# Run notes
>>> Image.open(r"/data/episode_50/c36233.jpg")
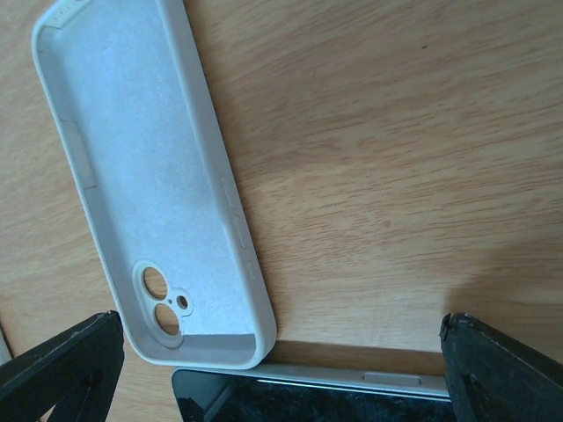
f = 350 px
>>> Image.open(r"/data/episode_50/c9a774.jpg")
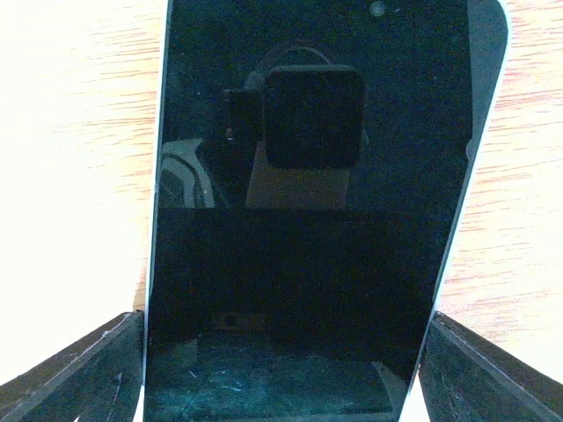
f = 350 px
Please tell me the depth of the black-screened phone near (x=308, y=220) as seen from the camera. 9 centimeters
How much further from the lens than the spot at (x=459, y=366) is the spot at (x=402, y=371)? 2 centimeters
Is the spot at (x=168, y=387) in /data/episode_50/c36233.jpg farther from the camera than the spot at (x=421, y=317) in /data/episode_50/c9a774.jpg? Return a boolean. true
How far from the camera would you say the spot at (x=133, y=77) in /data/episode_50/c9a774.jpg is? 8 centimeters
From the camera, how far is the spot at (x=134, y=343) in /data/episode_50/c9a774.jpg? 9 centimeters
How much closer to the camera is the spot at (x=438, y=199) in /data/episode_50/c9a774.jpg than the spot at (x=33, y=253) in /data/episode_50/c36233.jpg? 12 centimeters
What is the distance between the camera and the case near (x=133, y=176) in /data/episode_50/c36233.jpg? 14 centimeters
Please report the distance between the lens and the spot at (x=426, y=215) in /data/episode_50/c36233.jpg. 10 centimeters
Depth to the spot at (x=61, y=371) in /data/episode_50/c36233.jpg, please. 7 centimeters
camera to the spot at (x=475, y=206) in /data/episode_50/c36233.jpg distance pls 9 centimeters
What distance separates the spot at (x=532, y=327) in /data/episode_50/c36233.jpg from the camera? 9 centimeters
